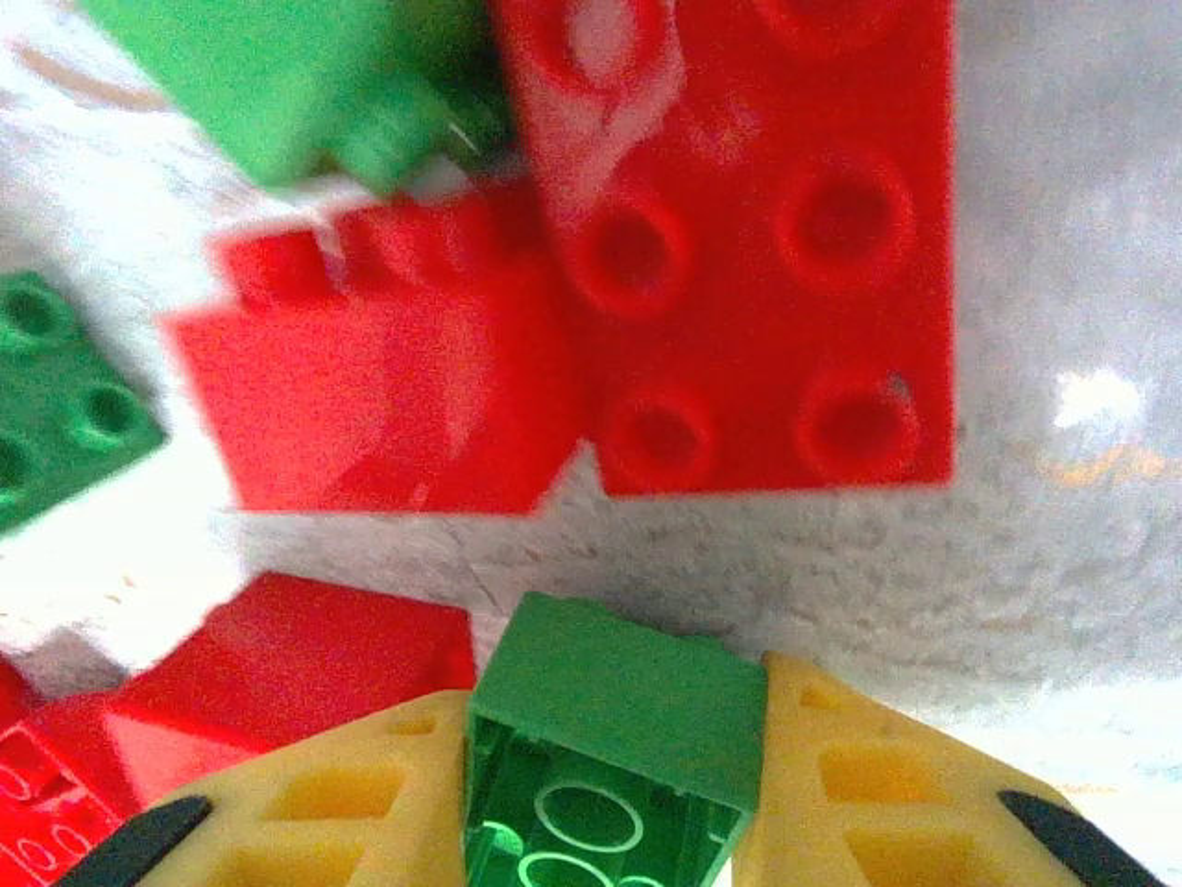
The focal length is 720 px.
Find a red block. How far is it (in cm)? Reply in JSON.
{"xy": [741, 157], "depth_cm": 5.2}
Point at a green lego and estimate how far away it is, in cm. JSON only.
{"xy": [617, 730], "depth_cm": 7.9}
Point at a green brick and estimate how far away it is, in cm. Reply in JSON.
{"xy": [366, 87], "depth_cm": 4.9}
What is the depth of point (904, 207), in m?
0.05
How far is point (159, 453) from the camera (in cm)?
11.5
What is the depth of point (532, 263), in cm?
5.7
